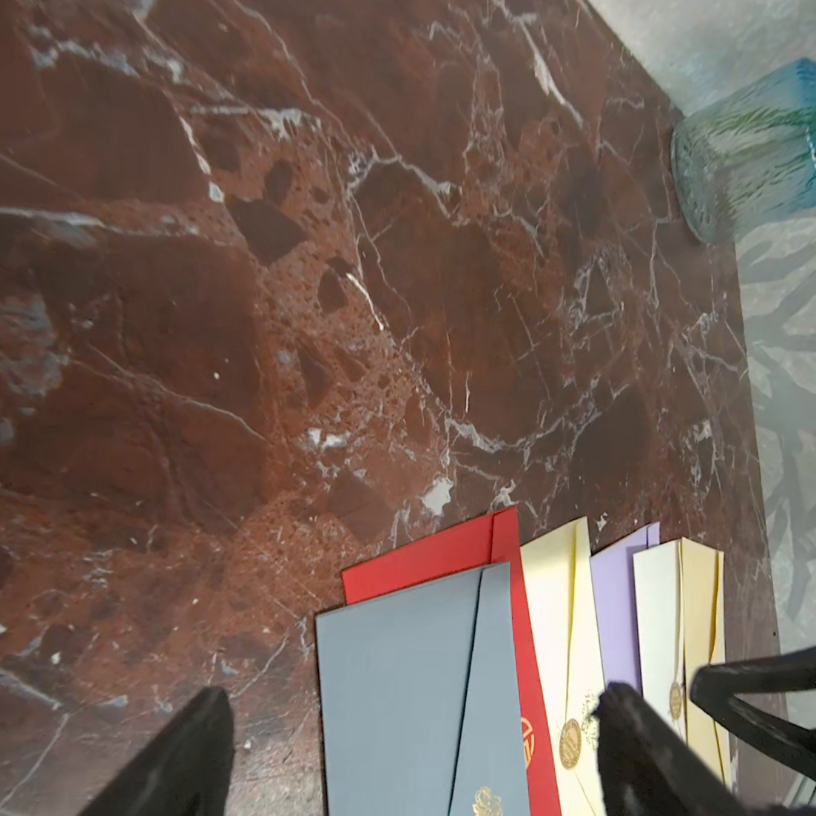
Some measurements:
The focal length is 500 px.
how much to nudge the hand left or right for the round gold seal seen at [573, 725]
About 3.7 inches to the right, I think.
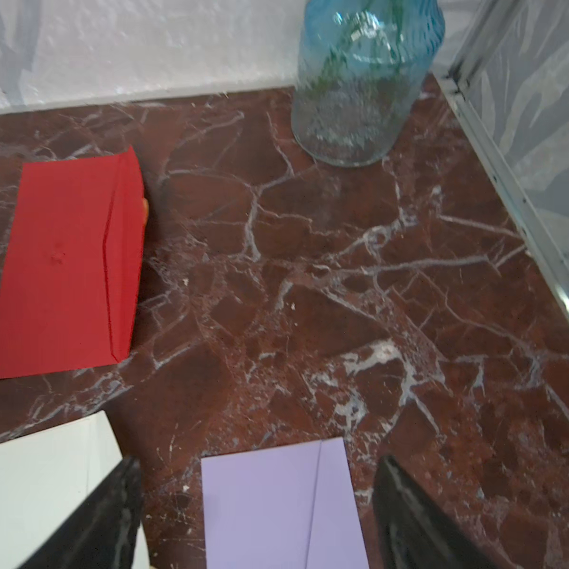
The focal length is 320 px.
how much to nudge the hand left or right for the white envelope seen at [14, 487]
About 7.1 inches to the left, I think.
